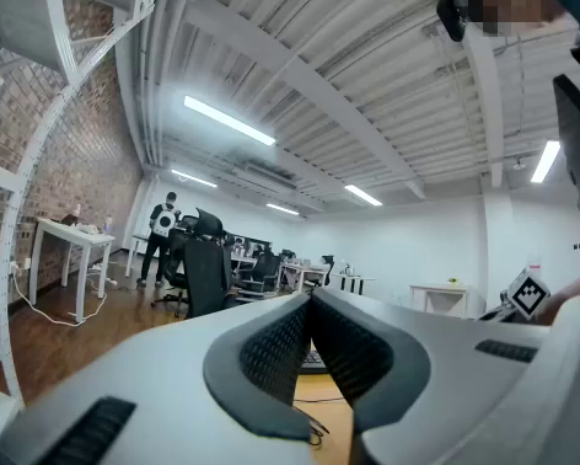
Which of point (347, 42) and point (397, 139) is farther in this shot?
point (397, 139)

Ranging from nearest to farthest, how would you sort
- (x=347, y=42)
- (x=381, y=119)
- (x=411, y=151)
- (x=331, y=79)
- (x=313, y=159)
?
(x=347, y=42) < (x=331, y=79) < (x=381, y=119) < (x=411, y=151) < (x=313, y=159)

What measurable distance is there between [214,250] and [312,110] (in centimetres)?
200.5

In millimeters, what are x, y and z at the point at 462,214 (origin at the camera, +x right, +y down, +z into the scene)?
(3214, -229, 2619)

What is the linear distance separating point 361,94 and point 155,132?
3.216 m

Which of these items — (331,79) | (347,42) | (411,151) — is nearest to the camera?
(347,42)

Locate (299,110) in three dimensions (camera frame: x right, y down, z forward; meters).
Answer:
(0.092, -1.582, 2.083)

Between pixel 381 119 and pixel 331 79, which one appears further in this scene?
pixel 381 119

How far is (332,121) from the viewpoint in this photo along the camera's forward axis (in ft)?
7.079

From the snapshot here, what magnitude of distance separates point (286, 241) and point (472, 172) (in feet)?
15.326

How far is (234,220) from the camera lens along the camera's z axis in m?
4.603

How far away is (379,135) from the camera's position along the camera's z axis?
215.5 centimetres

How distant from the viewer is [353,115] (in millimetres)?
1848

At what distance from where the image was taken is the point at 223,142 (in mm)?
3130

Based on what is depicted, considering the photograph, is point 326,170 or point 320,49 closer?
point 320,49

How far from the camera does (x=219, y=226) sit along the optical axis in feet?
4.364

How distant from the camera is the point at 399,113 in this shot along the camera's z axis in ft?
5.714

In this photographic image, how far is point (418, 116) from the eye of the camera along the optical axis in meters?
1.679

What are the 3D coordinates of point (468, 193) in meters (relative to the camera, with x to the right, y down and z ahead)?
(3.378, -0.627, 2.540)

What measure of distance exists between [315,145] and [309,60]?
1482 millimetres

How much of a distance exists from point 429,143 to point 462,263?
224.6cm

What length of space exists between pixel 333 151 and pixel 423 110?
1.550m

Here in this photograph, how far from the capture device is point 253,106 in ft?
7.019
